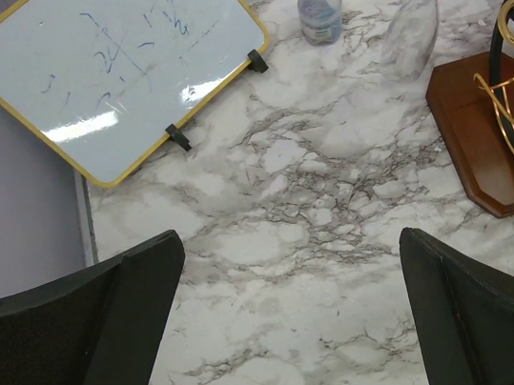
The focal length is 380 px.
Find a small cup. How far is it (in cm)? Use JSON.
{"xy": [318, 4], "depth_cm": 49.0}
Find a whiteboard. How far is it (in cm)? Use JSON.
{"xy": [115, 52], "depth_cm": 44.8}
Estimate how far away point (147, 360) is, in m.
0.116
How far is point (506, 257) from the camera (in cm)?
44.2
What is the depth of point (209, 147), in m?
0.503
